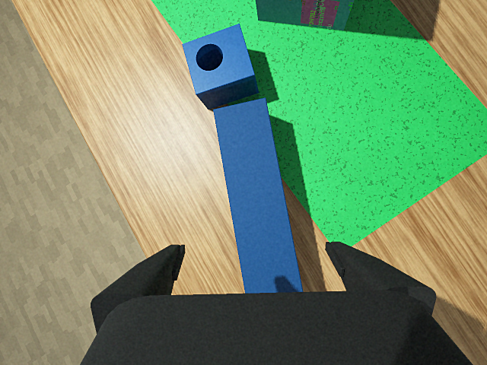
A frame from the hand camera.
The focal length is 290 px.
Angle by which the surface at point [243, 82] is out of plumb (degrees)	1°
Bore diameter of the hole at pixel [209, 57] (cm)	3 centimeters
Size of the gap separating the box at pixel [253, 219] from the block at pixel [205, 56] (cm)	2 centimeters
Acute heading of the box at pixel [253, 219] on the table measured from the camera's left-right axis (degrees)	80°
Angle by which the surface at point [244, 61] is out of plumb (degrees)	90°
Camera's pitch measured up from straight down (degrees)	9°
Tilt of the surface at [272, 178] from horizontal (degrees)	0°
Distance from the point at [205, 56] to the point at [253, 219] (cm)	18 centimeters
